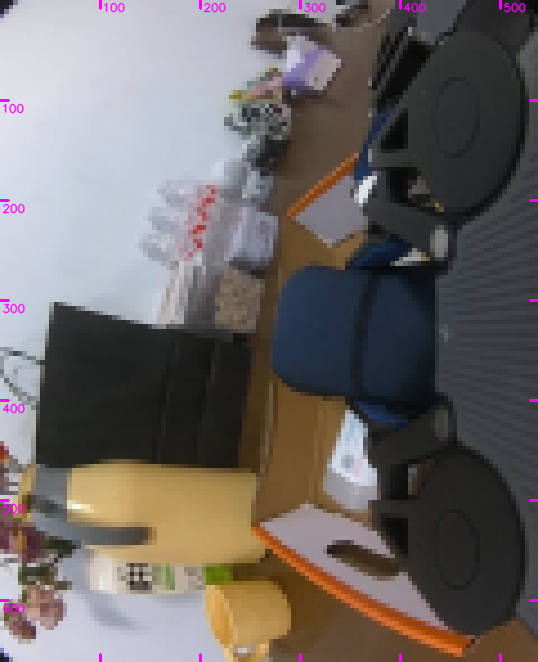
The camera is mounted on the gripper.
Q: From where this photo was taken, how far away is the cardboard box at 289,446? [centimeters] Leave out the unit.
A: 28.0
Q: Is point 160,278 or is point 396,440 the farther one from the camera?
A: point 160,278
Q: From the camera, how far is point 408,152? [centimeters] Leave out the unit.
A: 6.7
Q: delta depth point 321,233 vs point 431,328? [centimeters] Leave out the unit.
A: 23.4
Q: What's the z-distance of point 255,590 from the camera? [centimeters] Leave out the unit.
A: 26.8
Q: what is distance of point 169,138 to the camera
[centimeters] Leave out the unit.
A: 58.8
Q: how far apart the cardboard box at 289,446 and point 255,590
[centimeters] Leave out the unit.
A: 19.9
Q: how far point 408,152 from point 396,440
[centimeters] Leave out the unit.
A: 7.9
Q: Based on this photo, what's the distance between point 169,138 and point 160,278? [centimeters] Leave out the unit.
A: 35.2
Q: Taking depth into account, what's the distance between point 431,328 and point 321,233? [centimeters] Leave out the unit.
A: 25.9
